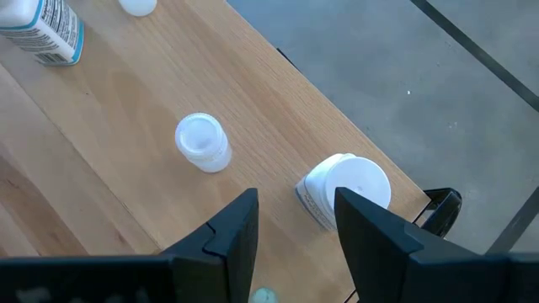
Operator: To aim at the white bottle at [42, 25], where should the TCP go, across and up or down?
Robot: That's 187 mm to the left and 74 mm up.
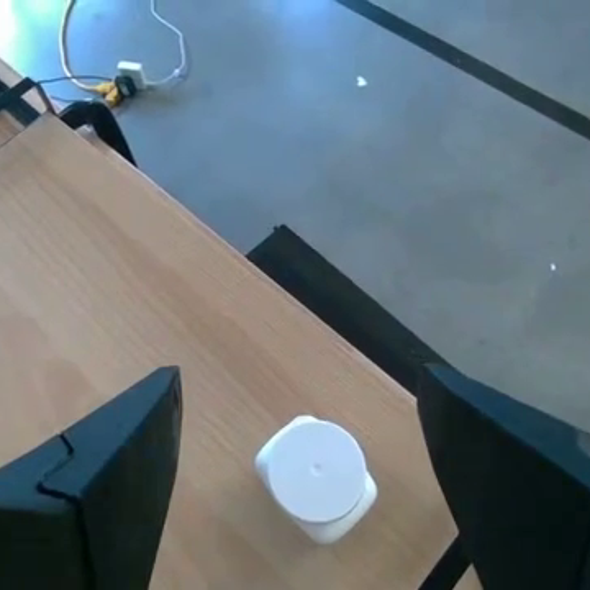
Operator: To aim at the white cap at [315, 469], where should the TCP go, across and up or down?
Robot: That's 12 mm to the right and 81 mm down.
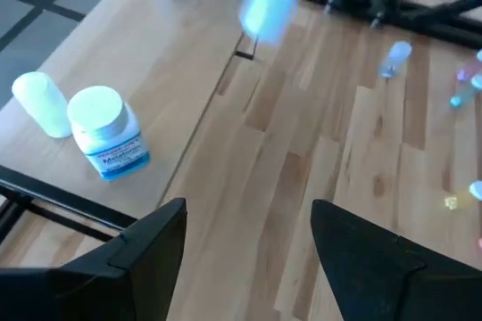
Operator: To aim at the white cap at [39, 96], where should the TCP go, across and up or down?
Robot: That's 172 mm to the left and 25 mm up.
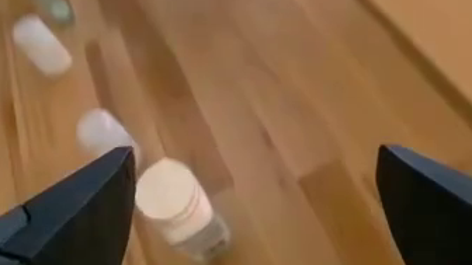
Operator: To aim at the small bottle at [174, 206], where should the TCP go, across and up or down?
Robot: That's 38 mm to the left and 111 mm down.
